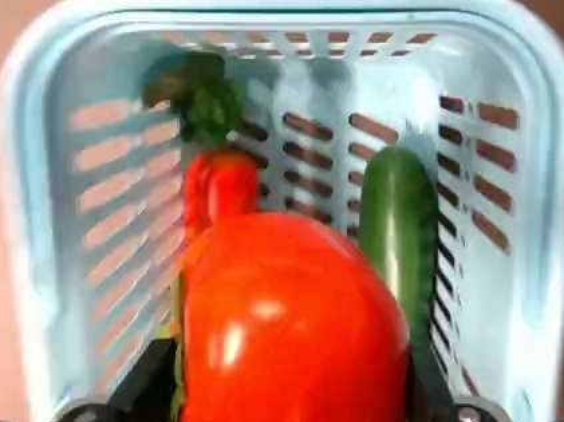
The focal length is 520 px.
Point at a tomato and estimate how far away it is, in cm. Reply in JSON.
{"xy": [298, 338], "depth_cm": 12.6}
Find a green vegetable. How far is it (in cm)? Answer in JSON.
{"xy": [398, 194], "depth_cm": 29.9}
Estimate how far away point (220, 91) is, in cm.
29.4
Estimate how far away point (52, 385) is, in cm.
19.6
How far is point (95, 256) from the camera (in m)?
0.216
